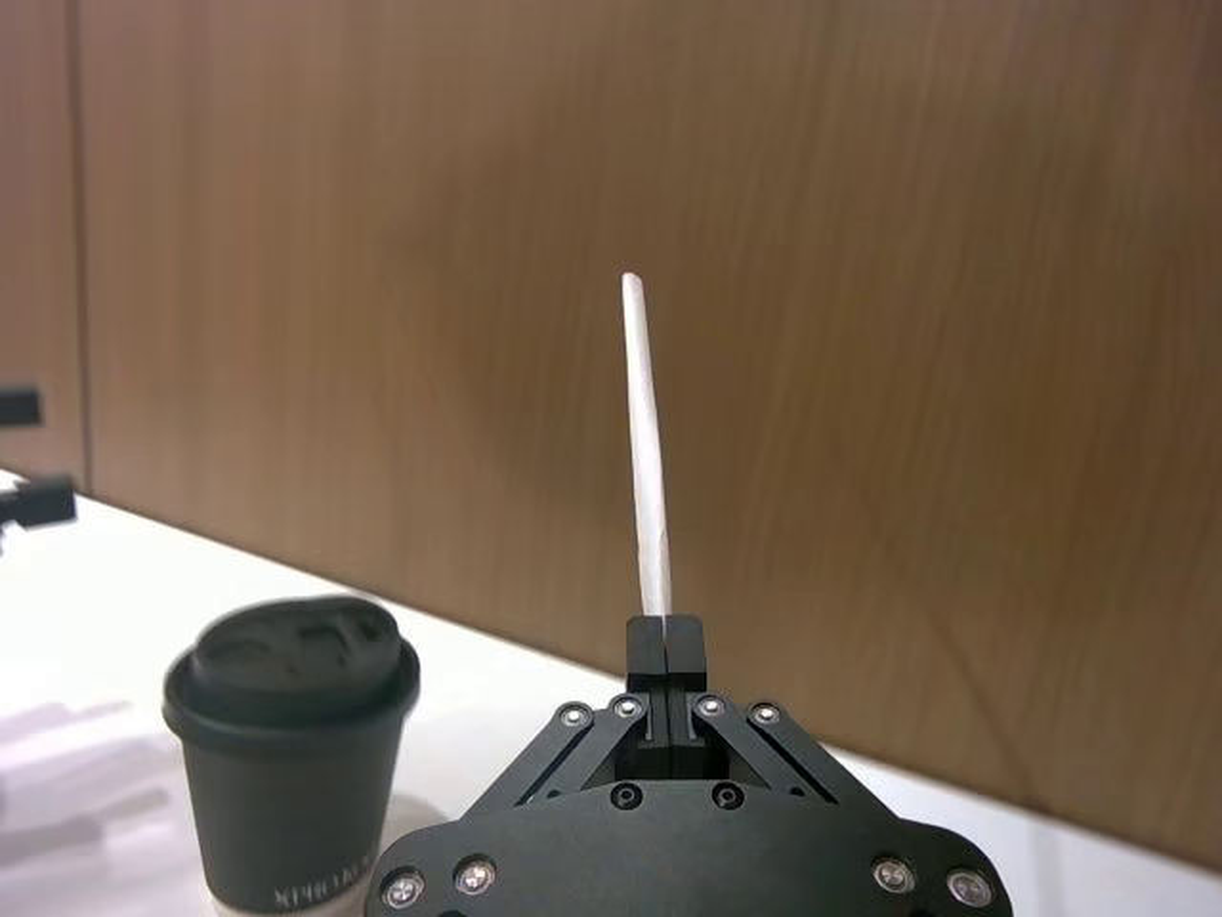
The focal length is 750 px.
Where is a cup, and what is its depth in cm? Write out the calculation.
Pixel: (272, 788)
Edge pixels: (188, 781), (404, 725)
Apparent size = √((404 − 188)² + (781 − 725)²) = 223 px
Real size ≈ 7.4 cm
Depth = focal length × real size ÷ apparent size = 750 × 7.4 ÷ 223 = 24.9 cm
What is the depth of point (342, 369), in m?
0.523
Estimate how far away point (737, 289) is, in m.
0.412
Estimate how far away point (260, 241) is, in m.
0.526
